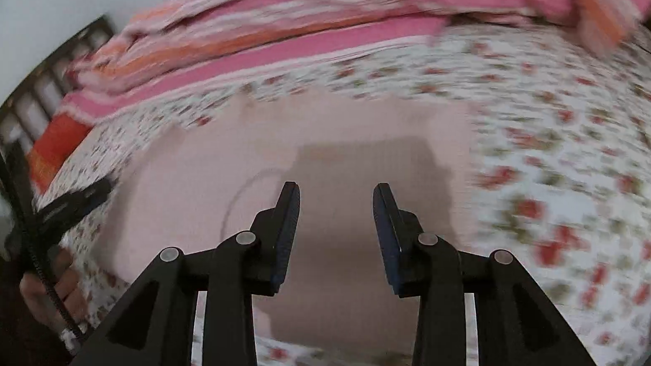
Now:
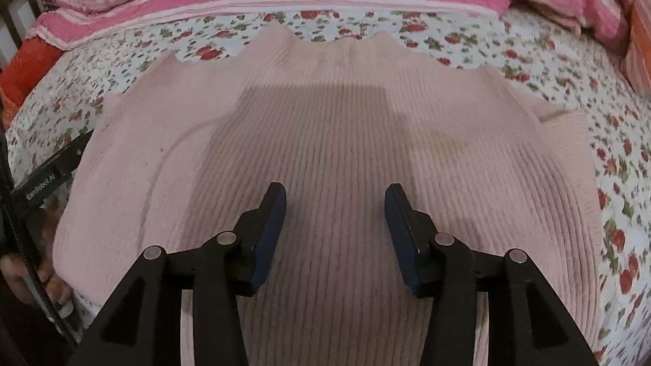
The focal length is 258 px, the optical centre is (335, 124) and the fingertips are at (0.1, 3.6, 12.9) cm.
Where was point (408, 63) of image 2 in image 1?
[332, 104]
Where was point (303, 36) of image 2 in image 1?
[265, 98]
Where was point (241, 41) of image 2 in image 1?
[224, 109]
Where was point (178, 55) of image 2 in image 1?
[183, 124]
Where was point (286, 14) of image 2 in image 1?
[256, 83]
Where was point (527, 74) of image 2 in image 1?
[440, 84]
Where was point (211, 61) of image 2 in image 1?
[205, 126]
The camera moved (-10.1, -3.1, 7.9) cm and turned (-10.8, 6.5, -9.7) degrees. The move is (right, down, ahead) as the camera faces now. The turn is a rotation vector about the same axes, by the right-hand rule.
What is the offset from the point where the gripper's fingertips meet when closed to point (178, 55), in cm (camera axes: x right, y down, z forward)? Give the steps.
Same point in image 1: (183, 124)
Lens distortion: too large to triangulate
Depth by eye ≈ 26.7 cm
Right of the camera ≈ -19.4 cm
Down from the camera ≈ -8.6 cm
From the fingertips = (right, down, depth) - fingertips = (-19.4, -8.6, 26.7) - (0.1, 3.6, 12.9) = (-19.5, -12.2, 13.8) cm
Between the fingers? no
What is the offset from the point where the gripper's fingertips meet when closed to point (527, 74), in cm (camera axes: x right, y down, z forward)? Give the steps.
Same point in image 1: (440, 84)
Lens distortion: too large to triangulate
Depth by eye ≈ 21.6 cm
Right of the camera ≈ 20.5 cm
Down from the camera ≈ -5.4 cm
From the fingertips = (right, down, depth) - fingertips = (20.5, -5.4, 21.6) - (0.1, 3.6, 12.9) = (20.4, -9.0, 8.7) cm
Between the fingers? no
